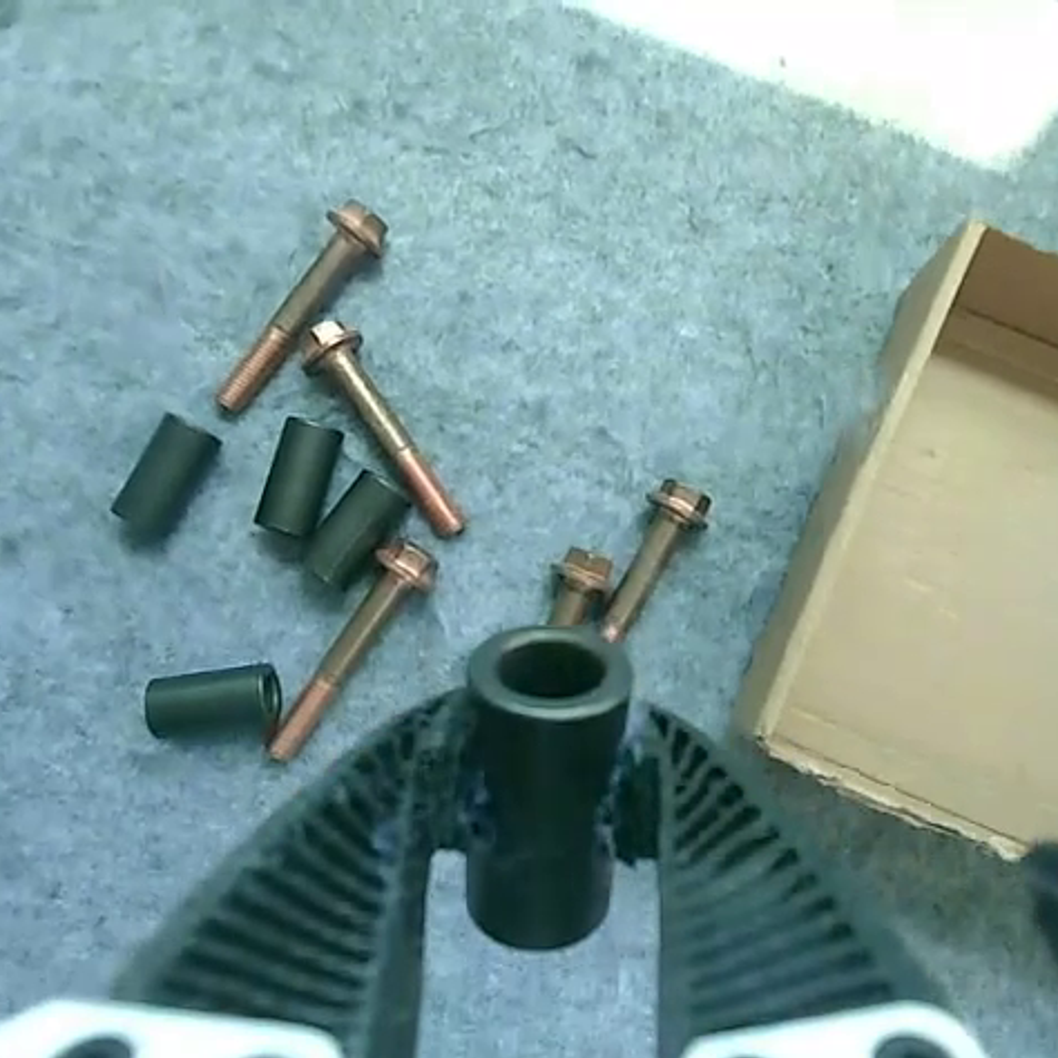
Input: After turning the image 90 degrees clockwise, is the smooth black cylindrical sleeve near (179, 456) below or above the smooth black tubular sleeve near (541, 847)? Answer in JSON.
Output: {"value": "above"}
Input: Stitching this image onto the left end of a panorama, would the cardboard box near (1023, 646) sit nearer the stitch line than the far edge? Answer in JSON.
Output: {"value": "yes"}
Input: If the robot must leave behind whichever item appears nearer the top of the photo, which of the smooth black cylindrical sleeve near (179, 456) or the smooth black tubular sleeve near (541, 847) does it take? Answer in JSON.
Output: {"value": "the smooth black tubular sleeve"}
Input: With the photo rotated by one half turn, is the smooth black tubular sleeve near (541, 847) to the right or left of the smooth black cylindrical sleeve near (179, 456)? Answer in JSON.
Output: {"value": "left"}
